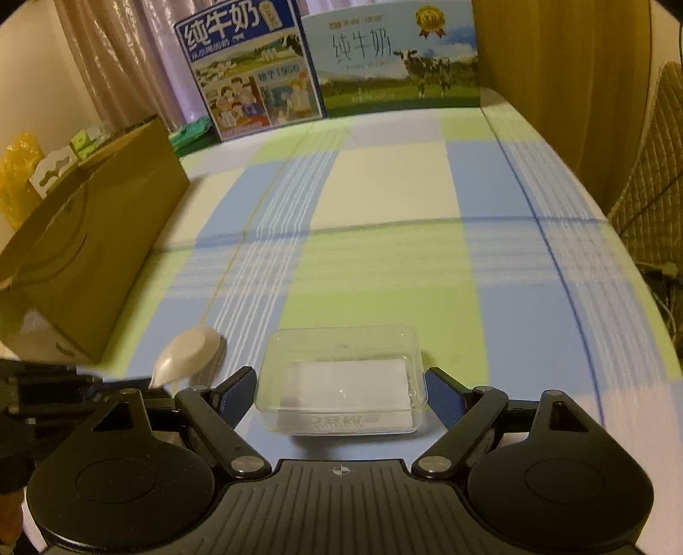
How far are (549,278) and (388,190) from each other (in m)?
0.186

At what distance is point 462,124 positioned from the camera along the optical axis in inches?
15.80

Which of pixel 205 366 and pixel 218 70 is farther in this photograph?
pixel 218 70

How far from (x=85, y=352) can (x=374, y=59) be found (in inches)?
21.81

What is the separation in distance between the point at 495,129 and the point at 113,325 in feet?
1.809

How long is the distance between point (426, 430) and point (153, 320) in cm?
26.2

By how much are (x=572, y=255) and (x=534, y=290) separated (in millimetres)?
61

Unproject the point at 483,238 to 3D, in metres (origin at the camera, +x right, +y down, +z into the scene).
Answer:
(0.123, -0.048, 0.252)

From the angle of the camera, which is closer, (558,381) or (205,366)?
(558,381)

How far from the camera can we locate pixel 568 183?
0.276 metres

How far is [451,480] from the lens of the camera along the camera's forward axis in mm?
52

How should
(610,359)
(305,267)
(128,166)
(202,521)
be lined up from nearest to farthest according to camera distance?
(202,521) < (610,359) < (305,267) < (128,166)

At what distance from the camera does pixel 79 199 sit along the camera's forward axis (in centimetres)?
23.1

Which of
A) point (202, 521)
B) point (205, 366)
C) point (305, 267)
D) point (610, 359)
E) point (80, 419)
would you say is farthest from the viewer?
point (305, 267)

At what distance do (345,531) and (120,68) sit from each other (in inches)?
81.10

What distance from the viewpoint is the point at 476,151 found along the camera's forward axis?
0.345 metres

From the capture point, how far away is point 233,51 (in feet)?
1.322

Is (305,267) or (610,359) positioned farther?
(305,267)

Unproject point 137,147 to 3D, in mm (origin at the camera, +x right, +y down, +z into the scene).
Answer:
(-266, -192, 323)

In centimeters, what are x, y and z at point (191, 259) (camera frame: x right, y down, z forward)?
(-16.5, -3.9, 32.3)

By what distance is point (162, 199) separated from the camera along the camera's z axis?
0.385 meters

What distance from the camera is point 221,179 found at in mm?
436

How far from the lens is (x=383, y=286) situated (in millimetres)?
242
